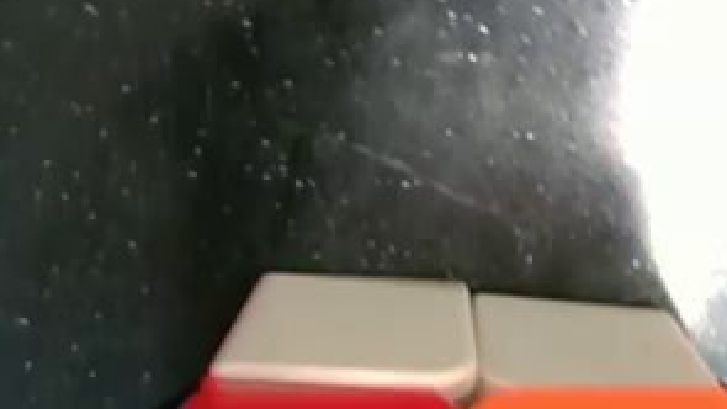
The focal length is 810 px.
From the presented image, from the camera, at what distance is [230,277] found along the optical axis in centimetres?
10.8

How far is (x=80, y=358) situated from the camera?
0.111 metres

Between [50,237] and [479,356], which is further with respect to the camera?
[50,237]

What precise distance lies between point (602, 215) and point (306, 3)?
0.046 meters

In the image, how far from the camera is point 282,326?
88mm

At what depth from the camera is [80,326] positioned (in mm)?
110

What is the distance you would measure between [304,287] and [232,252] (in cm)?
1.3

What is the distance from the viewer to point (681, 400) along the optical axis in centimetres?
7.8

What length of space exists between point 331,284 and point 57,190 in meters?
0.037

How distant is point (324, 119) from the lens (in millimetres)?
102

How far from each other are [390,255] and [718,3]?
0.173 ft

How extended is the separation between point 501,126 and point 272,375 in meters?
0.042

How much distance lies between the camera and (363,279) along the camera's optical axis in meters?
0.103

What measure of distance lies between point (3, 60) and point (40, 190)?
1.7 cm

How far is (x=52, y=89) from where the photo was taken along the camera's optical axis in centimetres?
10.3

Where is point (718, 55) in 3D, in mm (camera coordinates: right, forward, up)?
(45, 97, 19)

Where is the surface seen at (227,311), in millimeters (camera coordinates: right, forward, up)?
(-17, 109, -14)

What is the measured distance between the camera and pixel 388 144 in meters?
0.102

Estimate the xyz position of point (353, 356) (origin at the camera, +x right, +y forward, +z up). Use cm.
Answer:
(-0.1, 8.3, -1.5)
